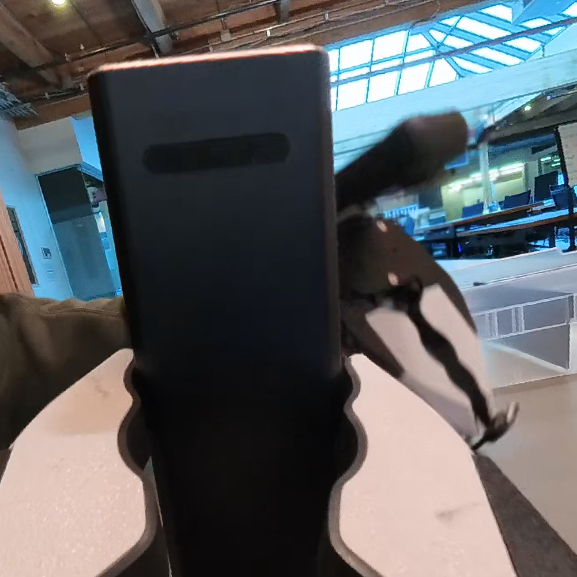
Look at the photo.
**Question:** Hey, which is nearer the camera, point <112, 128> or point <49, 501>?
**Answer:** point <49, 501>

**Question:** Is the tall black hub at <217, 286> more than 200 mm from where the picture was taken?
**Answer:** No

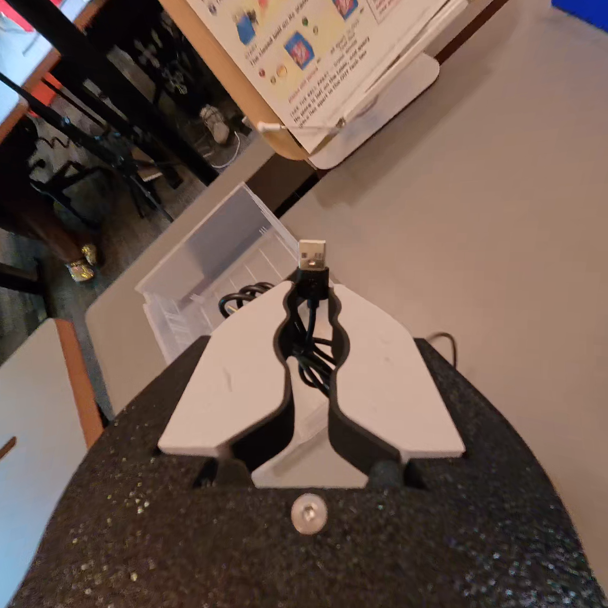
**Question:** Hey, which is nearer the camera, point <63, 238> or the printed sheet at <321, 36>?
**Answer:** printed sheet at <321, 36>

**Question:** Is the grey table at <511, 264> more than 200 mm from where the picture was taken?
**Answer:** Yes

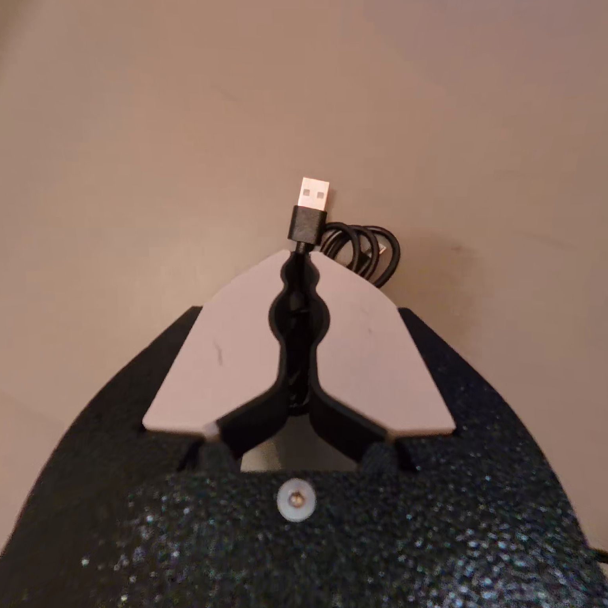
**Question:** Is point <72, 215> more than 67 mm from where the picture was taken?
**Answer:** Yes

